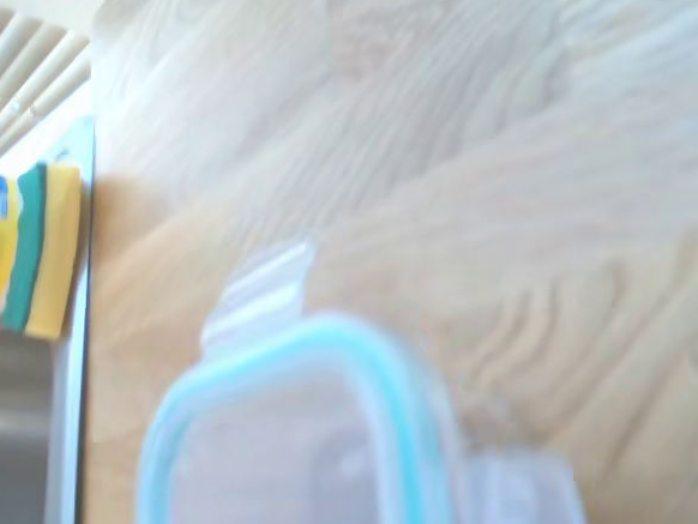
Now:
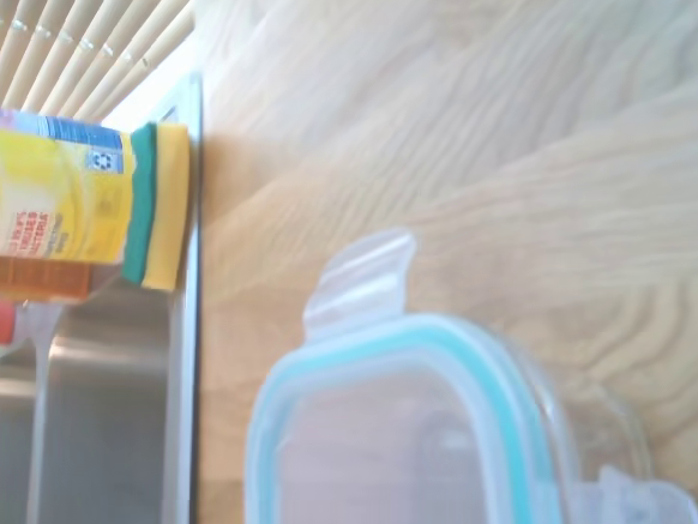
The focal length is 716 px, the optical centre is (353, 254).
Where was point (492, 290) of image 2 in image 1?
[385, 308]
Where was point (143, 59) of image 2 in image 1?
[32, 107]
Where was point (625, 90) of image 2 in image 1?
[501, 115]
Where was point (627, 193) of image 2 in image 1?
[506, 208]
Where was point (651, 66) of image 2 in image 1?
[523, 93]
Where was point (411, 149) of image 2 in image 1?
[307, 179]
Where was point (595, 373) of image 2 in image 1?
[481, 379]
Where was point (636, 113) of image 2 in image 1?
[511, 135]
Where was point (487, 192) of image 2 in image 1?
[379, 215]
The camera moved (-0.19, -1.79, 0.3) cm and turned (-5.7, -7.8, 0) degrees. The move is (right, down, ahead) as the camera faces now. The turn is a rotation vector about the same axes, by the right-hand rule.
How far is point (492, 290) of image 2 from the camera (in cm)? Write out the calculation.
Same point in image 1: (385, 308)
Lens distortion: small
Without the rotation = (385, 308) rotated by (5.7, 7.8, 0) degrees = (484, 237)
Disparity in y = 237 - 290 = -53 px
Pixels from centre = 237 - 254 = -17 px
Depth = (focal length * move down - pixels from centre * move ahead) / disparity = (716 * (-1.79) - (-17) * 0.3) / (-53) = (-1281.64 - (-5.1)) / (-53) = -1276.54 / (-53) = 24.1 cm
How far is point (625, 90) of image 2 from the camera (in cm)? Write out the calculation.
Same point in image 1: (501, 115)
Lens distortion: small
Without the rotation = (501, 115) rotated by (5.7, 7.8, 0) degrees = (612, 32)
Disparity in y = 32 - 90 = -58 px
Pixels from centre = 32 - 254 = -222 px
Depth = (focal length * move down - pixels from centre * move ahead) / disparity = (716 * (-1.79) - (-222) * 0.3) / (-58) = (-1281.64 - (-66.6)) / (-58) = -1215.04 / (-58) = 20.9 cm
